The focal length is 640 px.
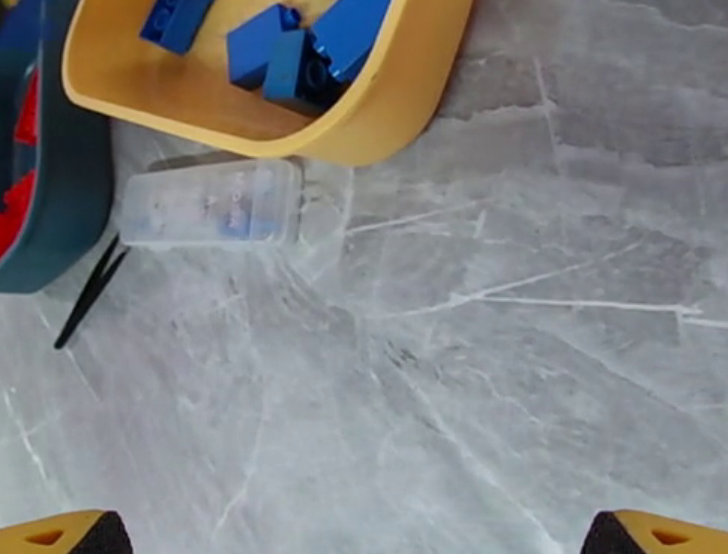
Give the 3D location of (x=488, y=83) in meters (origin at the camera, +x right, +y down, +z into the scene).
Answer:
(0.051, -0.079, 0.249)

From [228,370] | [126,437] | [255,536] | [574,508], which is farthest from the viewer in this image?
[126,437]

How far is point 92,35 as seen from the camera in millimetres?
340

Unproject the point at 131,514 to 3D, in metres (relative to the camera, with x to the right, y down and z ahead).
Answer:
(-0.140, 0.147, 0.348)

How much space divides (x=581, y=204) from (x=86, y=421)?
1.084 feet

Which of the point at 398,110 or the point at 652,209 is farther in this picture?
the point at 398,110

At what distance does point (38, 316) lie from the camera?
1.424 ft

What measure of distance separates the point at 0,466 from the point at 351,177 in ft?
1.354

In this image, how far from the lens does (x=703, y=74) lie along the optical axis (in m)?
0.198

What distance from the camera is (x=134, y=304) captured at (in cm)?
36.3

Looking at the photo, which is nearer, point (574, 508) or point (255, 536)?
point (574, 508)

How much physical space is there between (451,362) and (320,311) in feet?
0.223

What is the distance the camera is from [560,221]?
22.7 cm

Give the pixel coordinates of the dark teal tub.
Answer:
[56,180]

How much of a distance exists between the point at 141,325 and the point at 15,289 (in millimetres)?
124

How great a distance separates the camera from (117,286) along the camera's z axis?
14.75 inches

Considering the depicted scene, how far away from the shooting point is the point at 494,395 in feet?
0.768

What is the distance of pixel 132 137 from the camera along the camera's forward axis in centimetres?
38.6
